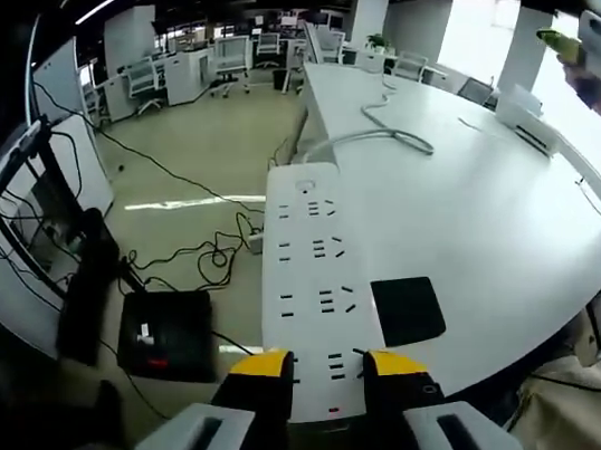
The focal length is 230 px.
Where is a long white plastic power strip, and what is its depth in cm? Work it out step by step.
Location: (313, 275)
Edges: (263, 305), (364, 278)
Size in pixels = √((364 - 263)² + (305 - 278)²) = 105 px
Actual size ≈ 6.9 cm
Depth = focal length × actual size / size in pixels = 230 × 6.9 / 105 = 15.1 cm
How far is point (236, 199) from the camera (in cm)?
126.9
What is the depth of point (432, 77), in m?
2.501
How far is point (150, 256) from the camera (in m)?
0.959
